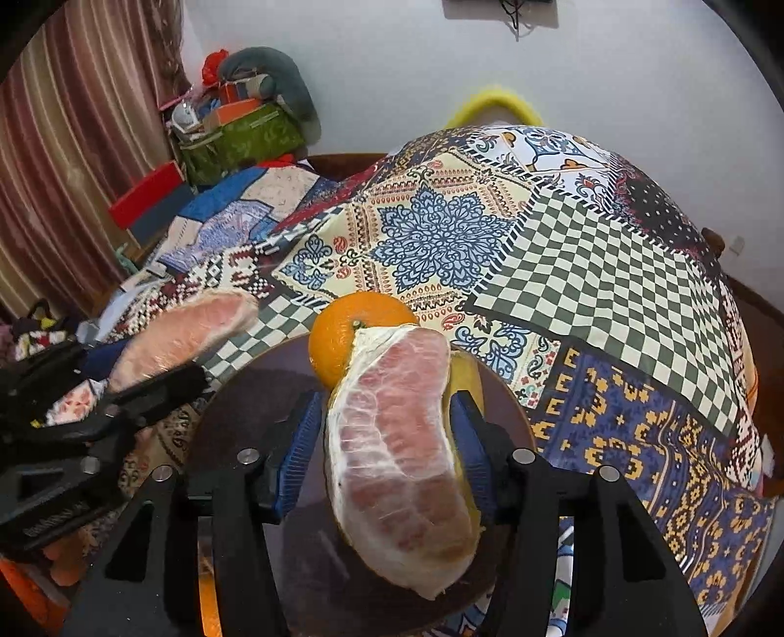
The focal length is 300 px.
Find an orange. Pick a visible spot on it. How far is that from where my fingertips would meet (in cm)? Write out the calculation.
Where the fingertips would meet: pixel (385, 408), depth ≈ 12.9 cm
Orange: pixel (338, 333), depth ≈ 16.0 cm
Forward = object depth - fingertip depth = 16.0 - 12.9 = 3.1 cm
Right of the fingertips ≈ -2.4 cm
Down from the fingertips ≈ -3.2 cm
Distance = sqrt(forward^2 + right^2 + down^2) = sqrt(3.1^2 + (-2.4)^2 + (-3.2)^2) = 5.1 cm
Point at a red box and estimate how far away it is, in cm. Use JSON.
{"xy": [146, 195], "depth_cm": 68.1}
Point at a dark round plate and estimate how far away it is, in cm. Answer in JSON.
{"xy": [244, 401], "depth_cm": 17.5}
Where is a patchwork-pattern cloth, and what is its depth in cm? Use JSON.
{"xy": [588, 255], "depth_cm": 22.2}
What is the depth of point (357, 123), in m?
1.194
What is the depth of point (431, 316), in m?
0.217
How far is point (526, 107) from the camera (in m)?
0.815
